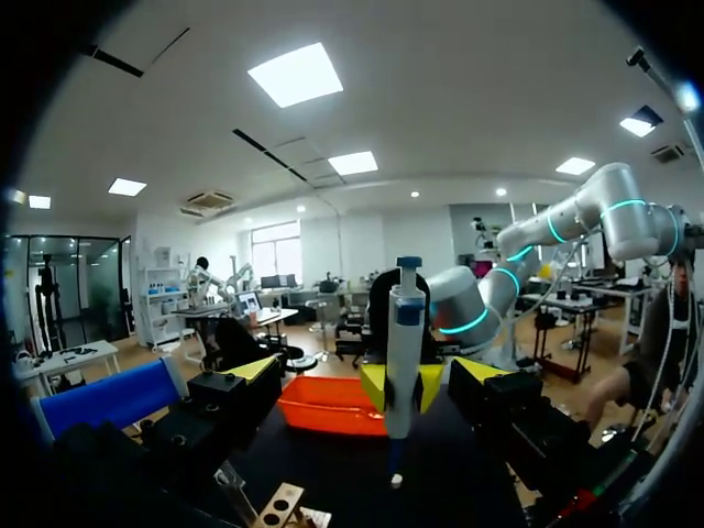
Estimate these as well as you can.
(1) In terms of distance from the camera, does pixel (366, 205) exceed pixel (250, 119)? Yes or no?
Solution: Yes
(2) What's farther from the viewpoint: pixel (336, 404) or pixel (448, 166)?
Solution: Pixel (448, 166)
(3) What's the range from the camera to pixel (245, 226)? Round it. Say it as you would aloud.
Solution: Five hundred twenty-six centimetres
(4) Distance of pixel (331, 128) from the lens? Round it. Say it as you would aloud.
Solution: Two hundred eight centimetres
(5) What is the Euclidean distance between pixel (448, 166) and pixel (245, 226)? Round it. Say it as you would aloud.
Solution: Four hundred seventy-seven centimetres
(6) I need to know if pixel (508, 119) is closer than 300 centimetres to the camera. Yes or no?
Solution: Yes
